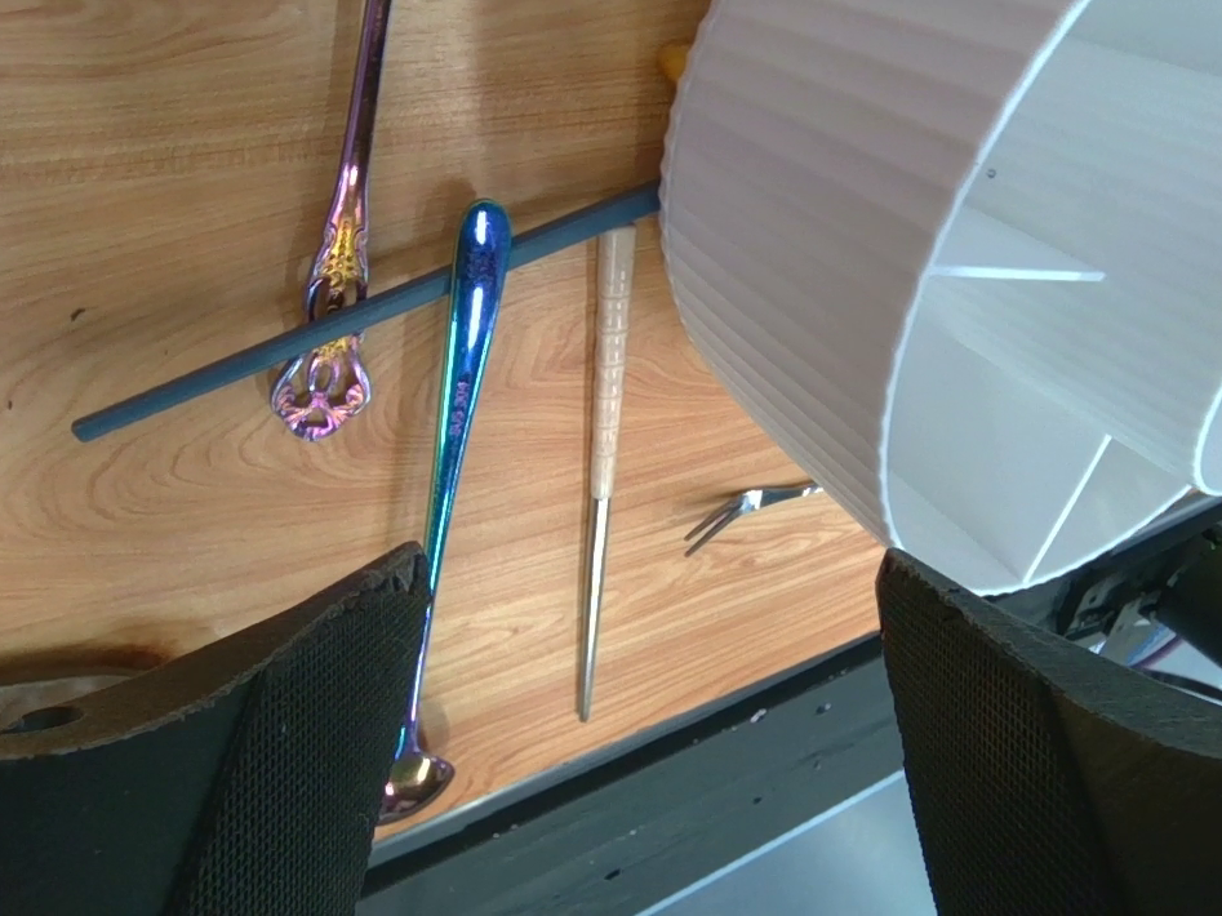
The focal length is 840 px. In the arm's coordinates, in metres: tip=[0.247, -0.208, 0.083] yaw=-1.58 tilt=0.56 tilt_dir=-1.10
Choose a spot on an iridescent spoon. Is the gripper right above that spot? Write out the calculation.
Iridescent spoon: at (462, 374)
Spot straight below the gripper: (497, 372)
Gap right in the picture ≈ -0.012 m
Gap up in the picture ≈ 0.010 m
Picture right, in the arm's axes = (cos(yaw), sin(yaw)) = (cos(-1.58), sin(-1.58)) = (-0.009, -1.000)
Picture up, in the arm's axes = (-sin(yaw), cos(yaw)) = (1.000, -0.009)
Move = gap right * picture right + gap up * picture up = -0.012 * (-0.009, -1.000) + 0.010 * (1.000, -0.009) = (0.010, 0.012) m
Target = tip + move = (0.247, -0.208) + (0.010, 0.012) = (0.257, -0.196) m
Length of the move = sqrt(0.010^2 + 0.012^2) = 0.016 m
Lined up (within 0.02 m)? 0.016 < 0.02, so yes
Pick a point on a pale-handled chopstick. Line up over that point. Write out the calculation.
Pale-handled chopstick: at (603, 471)
Spot straight below the gripper: (497, 372)
Gap right in the picture ≈ 0.026 m
Gap up in the picture ≈ -0.037 m
Picture right, in the arm's axes = (cos(yaw), sin(yaw)) = (cos(-1.58), sin(-1.58)) = (-0.009, -1.000)
Picture up, in the arm's axes = (-sin(yaw), cos(yaw)) = (1.000, -0.009)
Move = gap right * picture right + gap up * picture up = 0.026 * (-0.009, -1.000) + (-0.037) * (1.000, -0.009) = (-0.037, -0.026) m
Target = tip + move = (0.247, -0.208) + (-0.037, -0.026) = (0.210, -0.234) m
Length of the move = sqrt((-0.037)^2 + (-0.026)^2) = 0.045 m
Lined up before moving (within 0.02 m)? 0.045 >= 0.02, so no
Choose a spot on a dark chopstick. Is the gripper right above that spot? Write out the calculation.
Dark chopstick: at (281, 348)
Spot straight below the gripper: (497, 372)
Gap right in the picture ≈ -0.046 m
Gap up in the picture ≈ 0.025 m
Picture right, in the arm's axes = (cos(yaw), sin(yaw)) = (cos(-1.58), sin(-1.58)) = (-0.009, -1.000)
Picture up, in the arm's axes = (-sin(yaw), cos(yaw)) = (1.000, -0.009)
Move = gap right * picture right + gap up * picture up = -0.046 * (-0.009, -1.000) + 0.025 * (1.000, -0.009) = (0.025, 0.046) m
Target = tip + move = (0.247, -0.208) + (0.025, 0.046) = (0.272, -0.162) m
Length of the move = sqrt(0.025^2 + 0.046^2) = 0.052 m
Lined up (within 0.02 m)? 0.052 >= 0.02, so no
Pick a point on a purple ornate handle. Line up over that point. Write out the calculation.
Purple ornate handle: at (341, 219)
Spot straight below the gripper: (497, 372)
Gap right in the picture ≈ -0.029 m
Gap up in the picture ≈ 0.047 m
Picture right, in the arm's axes = (cos(yaw), sin(yaw)) = (cos(-1.58), sin(-1.58)) = (-0.009, -1.000)
Picture up, in the arm's axes = (-sin(yaw), cos(yaw)) = (1.000, -0.009)
Move = gap right * picture right + gap up * picture up = -0.029 * (-0.009, -1.000) + 0.047 * (1.000, -0.009) = (0.047, 0.029) m
Target = tip + move = (0.247, -0.208) + (0.047, 0.029) = (0.294, -0.179) m
Length of the move = sqrt(0.047^2 + 0.029^2) = 0.055 m
Lined up before moving (within 0.02 m)? 0.055 >= 0.02, so no
